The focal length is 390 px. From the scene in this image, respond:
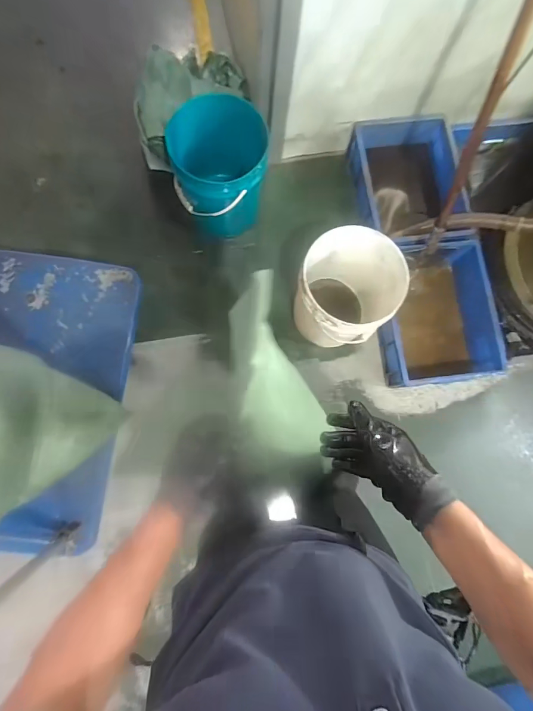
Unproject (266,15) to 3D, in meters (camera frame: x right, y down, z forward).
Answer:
(-0.001, -0.905, 1.035)

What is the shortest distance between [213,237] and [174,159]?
27.8 centimetres

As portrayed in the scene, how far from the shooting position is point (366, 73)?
3.893 feet

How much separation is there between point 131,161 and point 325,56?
0.759 m

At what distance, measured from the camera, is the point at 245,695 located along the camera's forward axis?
9.31 inches

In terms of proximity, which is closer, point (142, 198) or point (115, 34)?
point (142, 198)

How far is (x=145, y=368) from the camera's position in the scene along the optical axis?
1.339m

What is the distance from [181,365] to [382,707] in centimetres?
120.3

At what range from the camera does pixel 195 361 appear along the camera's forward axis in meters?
1.357

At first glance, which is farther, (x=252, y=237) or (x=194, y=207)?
(x=252, y=237)

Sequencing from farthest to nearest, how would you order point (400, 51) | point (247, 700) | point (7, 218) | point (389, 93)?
1. point (7, 218)
2. point (389, 93)
3. point (400, 51)
4. point (247, 700)

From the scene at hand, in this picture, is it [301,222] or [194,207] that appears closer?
[194,207]

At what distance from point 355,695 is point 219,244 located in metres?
1.332

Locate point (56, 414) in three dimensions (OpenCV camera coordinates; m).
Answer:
(-0.566, 0.160, 1.047)

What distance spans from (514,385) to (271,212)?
1.156 meters

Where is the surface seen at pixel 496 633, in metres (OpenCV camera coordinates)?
(0.227, 0.274, 0.383)

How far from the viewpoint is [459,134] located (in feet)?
4.648

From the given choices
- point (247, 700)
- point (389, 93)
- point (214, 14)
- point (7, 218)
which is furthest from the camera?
point (214, 14)

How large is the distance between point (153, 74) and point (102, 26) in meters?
0.736

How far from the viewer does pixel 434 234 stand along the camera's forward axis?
47.70 inches

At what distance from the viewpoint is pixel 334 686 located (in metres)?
0.236

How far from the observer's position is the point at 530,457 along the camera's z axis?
1397mm

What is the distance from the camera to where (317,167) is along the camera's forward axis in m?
1.518
